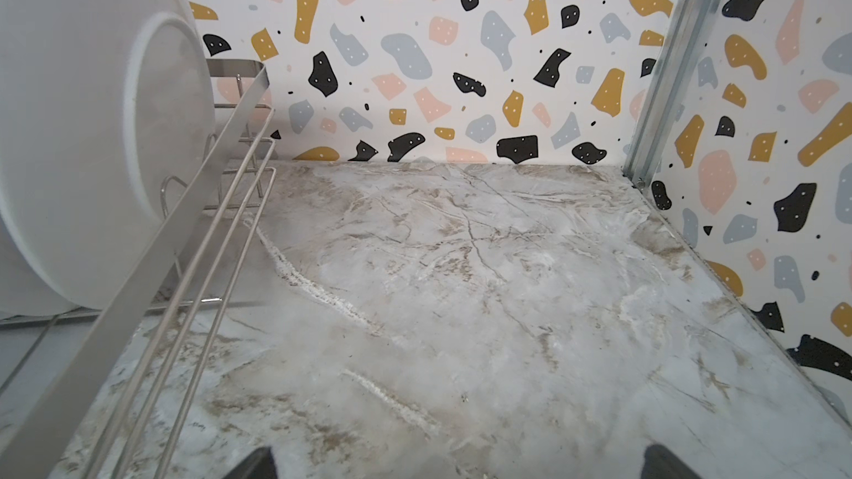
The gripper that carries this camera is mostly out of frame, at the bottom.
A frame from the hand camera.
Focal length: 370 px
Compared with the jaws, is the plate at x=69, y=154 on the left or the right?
Left
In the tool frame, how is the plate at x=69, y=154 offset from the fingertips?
Left 15.0 cm, up 5.5 cm, forward 8.5 cm
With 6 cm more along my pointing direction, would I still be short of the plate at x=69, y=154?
Yes
